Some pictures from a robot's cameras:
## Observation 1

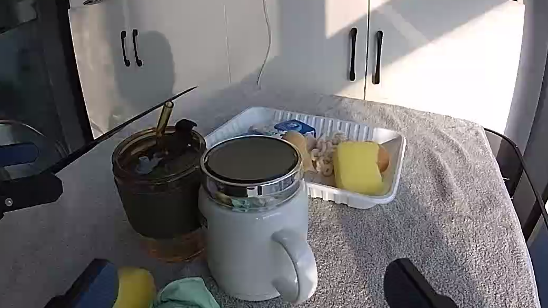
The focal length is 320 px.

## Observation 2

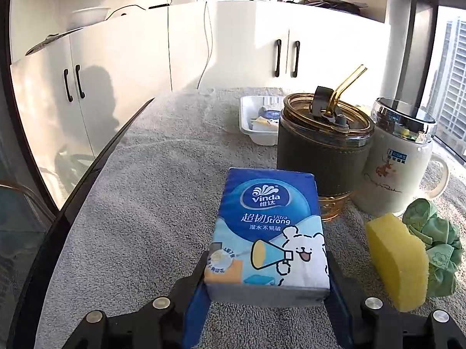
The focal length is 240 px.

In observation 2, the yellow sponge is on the right.
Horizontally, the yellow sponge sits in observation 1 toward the right.
